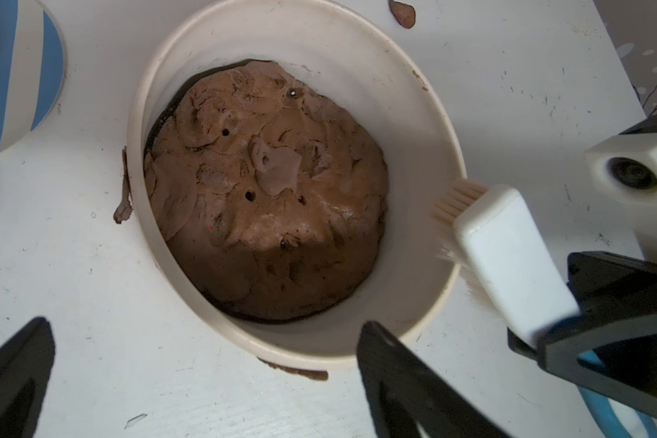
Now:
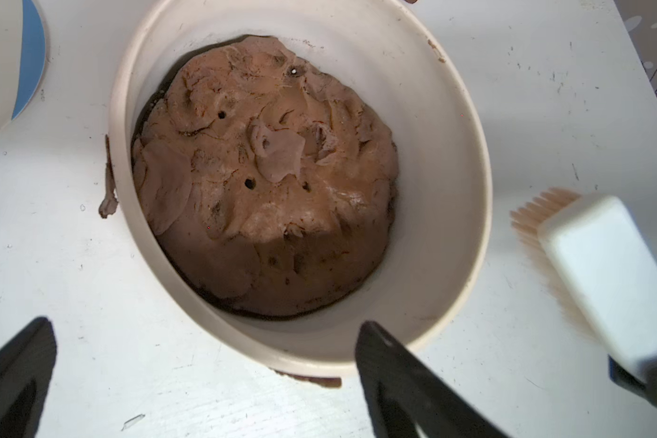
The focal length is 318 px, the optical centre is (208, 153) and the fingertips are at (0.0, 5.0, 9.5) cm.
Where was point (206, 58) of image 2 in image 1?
[212, 80]
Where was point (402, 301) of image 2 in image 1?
[388, 307]
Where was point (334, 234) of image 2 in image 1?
[327, 245]
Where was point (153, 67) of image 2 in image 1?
[165, 88]
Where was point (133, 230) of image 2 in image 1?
[147, 235]
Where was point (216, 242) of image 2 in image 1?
[218, 249]
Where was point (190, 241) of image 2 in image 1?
[194, 247]
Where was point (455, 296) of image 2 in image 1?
[432, 302]
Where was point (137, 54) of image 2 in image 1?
[152, 80]
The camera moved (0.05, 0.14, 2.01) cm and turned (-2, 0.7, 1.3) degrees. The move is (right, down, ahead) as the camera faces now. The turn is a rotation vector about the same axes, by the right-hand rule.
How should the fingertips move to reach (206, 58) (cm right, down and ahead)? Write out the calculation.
Same point in image 1: (212, 80)
Lens distortion: small
With the camera's turn undone = (212, 80) rotated by (2, -0.7, -1.3) degrees = (206, 68)
Shift in y = 68 − 58 = 10 px
Pixels from centre = 68 − 153 = -85 px
Depth = (focal length × move down − pixels from centre × move ahead) ÷ shift = (318 × 0.14 − (-85) × 2.01) ÷ 10 = (44.52 − (-170.85)) ÷ 10 = 215.37 ÷ 10 = 21.5 cm
Right of the camera ≈ -0.1 cm
Down from the camera ≈ -6.0 cm
From the fingertips = (right, down, depth) − fingertips = (-0.1, -6.0, 21.5) − (0.0, 5.0, 9.5) = (-0.1, -11.0, 12.0) cm
Between the fingers? no
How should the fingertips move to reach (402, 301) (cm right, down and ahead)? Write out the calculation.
Same point in image 1: (388, 307)
Lens distortion: small
With the camera's turn undone = (388, 307) rotated by (2, -0.7, -1.3) degrees = (383, 289)
Shift in x = 383 − 402 = -19 px
Pixels from centre = 383 − 208 = 175 px
Depth = (focal length × move right − pixels from centre × move ahead) ÷ shift = (318 × 0.05 − 175 × 2.01) ÷ (-19) = (15.9 − 351.75) ÷ (-19) = -335.85 ÷ (-19) = 17.7 cm
Right of the camera ≈ 10.8 cm
Down from the camera ≈ 7.7 cm
From the fingertips = (right, down, depth) − fingertips = (10.8, 7.7, 17.7) − (0.0, 5.0, 9.5) = (10.8, 2.7, 8.2) cm
Between the fingers? no
